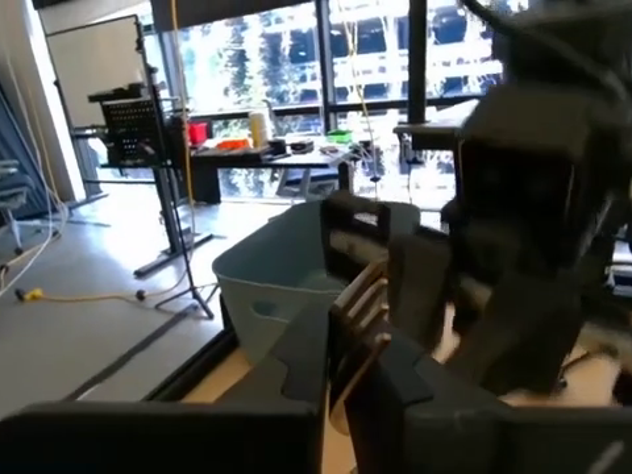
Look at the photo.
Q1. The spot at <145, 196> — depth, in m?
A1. ~4.168 meters.

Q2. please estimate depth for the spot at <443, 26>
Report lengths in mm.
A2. ~2877 millimeters.

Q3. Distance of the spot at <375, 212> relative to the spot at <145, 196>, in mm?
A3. ~4326 millimeters.

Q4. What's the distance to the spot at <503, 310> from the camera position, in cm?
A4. ~17.0 centimeters.

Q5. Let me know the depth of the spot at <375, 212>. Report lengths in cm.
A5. ~22.9 centimeters.

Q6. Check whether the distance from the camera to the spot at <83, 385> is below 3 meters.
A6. Yes.

